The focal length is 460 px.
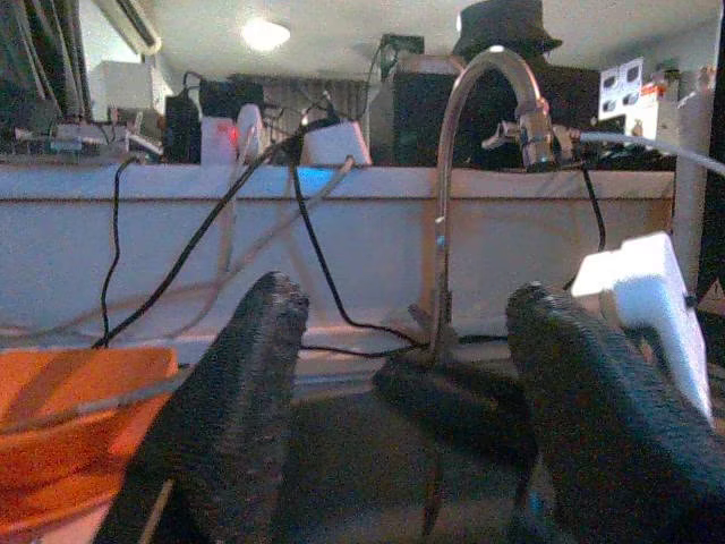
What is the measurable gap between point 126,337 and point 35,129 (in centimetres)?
29.9

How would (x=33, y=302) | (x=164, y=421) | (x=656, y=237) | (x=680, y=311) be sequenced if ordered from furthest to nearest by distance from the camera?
(x=33, y=302)
(x=656, y=237)
(x=680, y=311)
(x=164, y=421)

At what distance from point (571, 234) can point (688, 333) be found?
53.9 cm

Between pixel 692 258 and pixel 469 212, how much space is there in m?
0.272

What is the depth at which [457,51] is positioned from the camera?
2.401 feet

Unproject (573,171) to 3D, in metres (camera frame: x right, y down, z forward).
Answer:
(0.279, -0.131, 0.600)

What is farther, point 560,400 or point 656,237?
point 656,237

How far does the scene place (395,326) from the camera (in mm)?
575

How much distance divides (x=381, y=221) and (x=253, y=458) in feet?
1.640

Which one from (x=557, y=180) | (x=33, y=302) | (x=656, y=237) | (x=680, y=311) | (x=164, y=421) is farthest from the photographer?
(x=557, y=180)

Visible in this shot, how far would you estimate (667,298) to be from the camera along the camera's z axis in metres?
0.114

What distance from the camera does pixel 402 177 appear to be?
1.794 feet

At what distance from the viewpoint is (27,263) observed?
1.573 feet

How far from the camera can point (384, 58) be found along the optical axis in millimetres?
775

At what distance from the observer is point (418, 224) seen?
1.857 feet

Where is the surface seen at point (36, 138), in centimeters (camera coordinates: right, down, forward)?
(-30.7, -12.4, 42.4)

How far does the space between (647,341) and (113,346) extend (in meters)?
0.524

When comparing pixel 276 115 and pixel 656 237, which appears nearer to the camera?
pixel 656 237

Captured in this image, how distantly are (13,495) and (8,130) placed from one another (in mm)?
414

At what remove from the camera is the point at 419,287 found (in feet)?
1.895

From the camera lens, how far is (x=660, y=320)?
0.379ft

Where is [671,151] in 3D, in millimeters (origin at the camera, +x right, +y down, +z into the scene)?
(253, -98, 369)

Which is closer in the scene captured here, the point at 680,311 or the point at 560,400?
the point at 560,400
